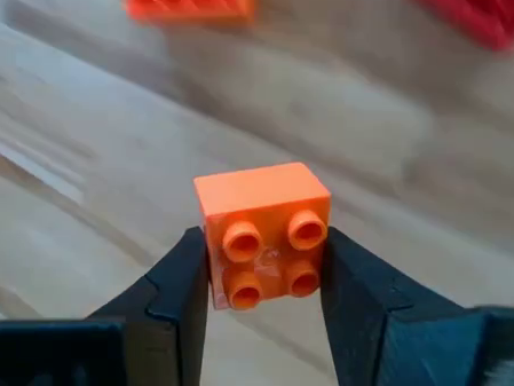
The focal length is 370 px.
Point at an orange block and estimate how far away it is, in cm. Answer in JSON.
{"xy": [265, 204], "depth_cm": 9.0}
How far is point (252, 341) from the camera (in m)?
0.205
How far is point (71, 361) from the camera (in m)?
0.036
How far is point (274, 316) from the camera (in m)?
0.199
